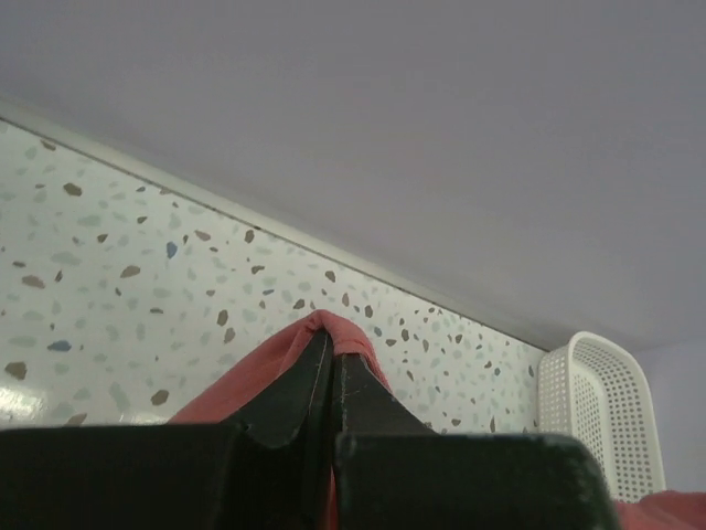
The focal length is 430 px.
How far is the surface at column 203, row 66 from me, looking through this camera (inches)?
About 16.0 inches from the camera.
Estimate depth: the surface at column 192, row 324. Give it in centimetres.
50.3 centimetres.
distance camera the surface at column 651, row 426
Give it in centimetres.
I'd say 77.5 centimetres.
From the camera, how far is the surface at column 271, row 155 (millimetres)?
It's roughly 500 millimetres from the lens.
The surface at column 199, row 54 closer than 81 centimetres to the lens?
Yes
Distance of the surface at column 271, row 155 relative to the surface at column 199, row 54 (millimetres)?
Looks like 132 millimetres.
